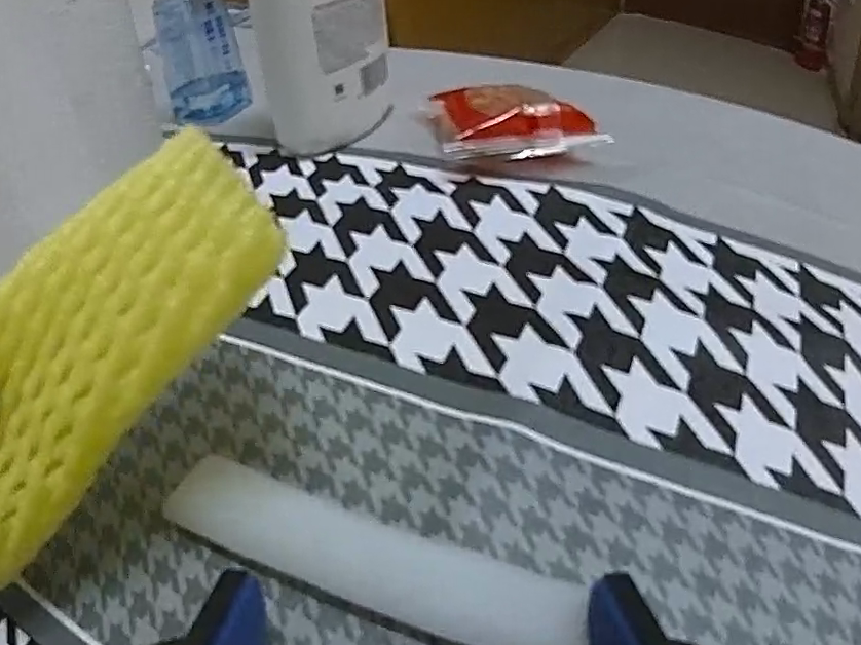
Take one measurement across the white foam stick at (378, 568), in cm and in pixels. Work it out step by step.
True size: about 2.0 cm
Edges: (364, 609), (394, 527)
Size in pixels = sqrt((394 - 364)^2 + (609 - 527)^2) = 87 px
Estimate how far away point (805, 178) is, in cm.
25.2
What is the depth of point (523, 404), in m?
0.173
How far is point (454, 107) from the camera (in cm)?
26.6
